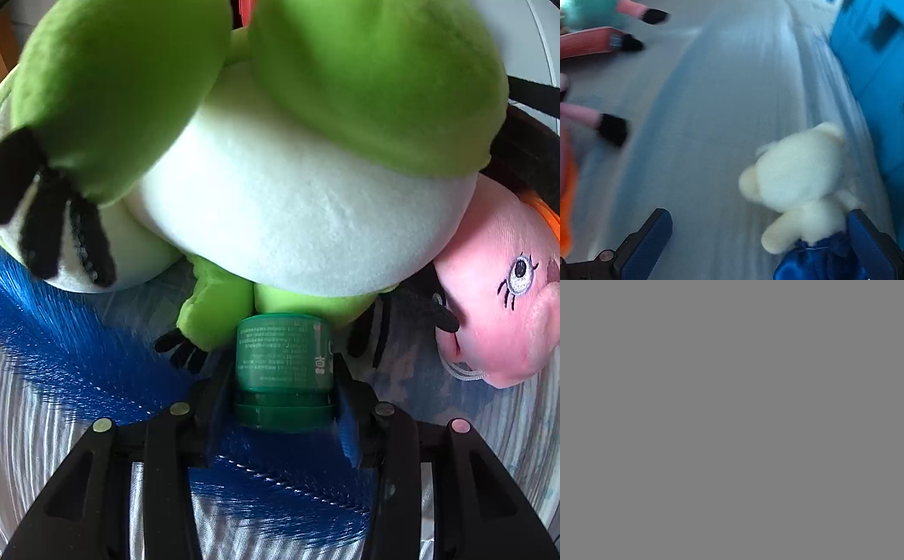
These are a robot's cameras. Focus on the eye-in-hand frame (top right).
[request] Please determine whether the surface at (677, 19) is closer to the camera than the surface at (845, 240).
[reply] nope
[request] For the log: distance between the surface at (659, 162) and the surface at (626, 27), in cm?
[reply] 21.4 centimetres
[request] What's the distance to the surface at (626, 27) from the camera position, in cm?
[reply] 22.9 centimetres
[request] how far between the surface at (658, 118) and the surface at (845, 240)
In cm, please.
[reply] 14.7 centimetres
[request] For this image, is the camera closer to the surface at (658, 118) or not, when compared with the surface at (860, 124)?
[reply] yep
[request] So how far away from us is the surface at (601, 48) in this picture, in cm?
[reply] 16.6 centimetres
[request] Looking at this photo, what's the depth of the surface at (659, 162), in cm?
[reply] 13.5 centimetres
